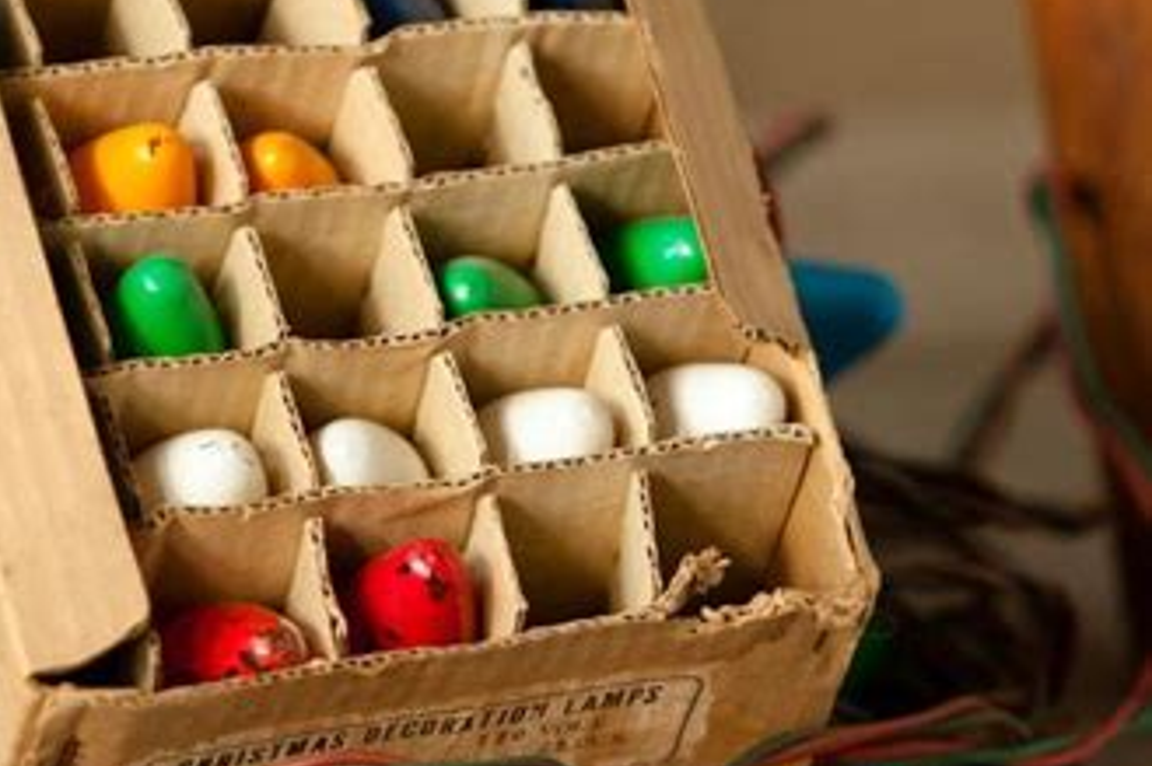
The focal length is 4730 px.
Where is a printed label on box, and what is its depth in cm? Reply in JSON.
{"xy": [435, 739], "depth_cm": 84.3}
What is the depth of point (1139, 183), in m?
1.025
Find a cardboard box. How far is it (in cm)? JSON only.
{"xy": [316, 327], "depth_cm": 88.9}
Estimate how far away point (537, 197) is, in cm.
88.5
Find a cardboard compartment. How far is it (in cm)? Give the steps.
Location: (110, 110)
Opposite edges: (12, 120), (232, 131)
Size in the image = √((232 - 12)² + (131 - 120)²) = 220 px
Actual size ≈ 4.1 cm
Distance = focal length × actual size / size in the image = 4730 × 4.1 / 220 = 88.2 cm
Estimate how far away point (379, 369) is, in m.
0.860
